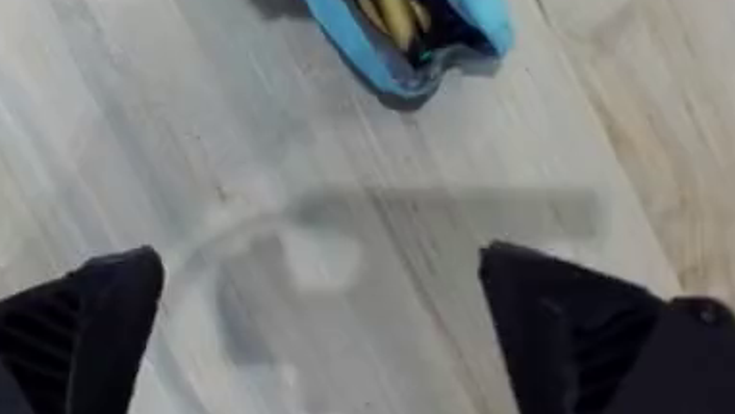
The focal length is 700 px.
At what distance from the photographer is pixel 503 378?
42.0 centimetres

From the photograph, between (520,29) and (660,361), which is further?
(520,29)

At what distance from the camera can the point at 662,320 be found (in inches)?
5.14

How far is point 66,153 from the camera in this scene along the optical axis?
0.401 metres

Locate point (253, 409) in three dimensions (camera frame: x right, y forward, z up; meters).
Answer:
(-0.069, 0.416, -0.121)

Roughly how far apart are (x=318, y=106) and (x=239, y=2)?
74 millimetres

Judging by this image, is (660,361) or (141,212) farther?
(141,212)

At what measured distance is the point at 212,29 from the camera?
15.70 inches

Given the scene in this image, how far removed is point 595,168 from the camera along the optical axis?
0.412 m

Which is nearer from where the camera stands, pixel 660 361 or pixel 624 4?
pixel 660 361

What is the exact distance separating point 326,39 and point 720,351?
12.37 inches

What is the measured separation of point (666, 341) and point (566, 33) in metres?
0.310

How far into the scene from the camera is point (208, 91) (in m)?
0.401

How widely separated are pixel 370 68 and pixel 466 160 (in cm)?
10.5

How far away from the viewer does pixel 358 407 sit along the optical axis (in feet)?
1.373

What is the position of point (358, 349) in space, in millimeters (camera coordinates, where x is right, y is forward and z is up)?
(-6, 416, -84)

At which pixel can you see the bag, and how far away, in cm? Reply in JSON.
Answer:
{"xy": [441, 22], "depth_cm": 36.0}

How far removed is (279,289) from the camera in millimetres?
411
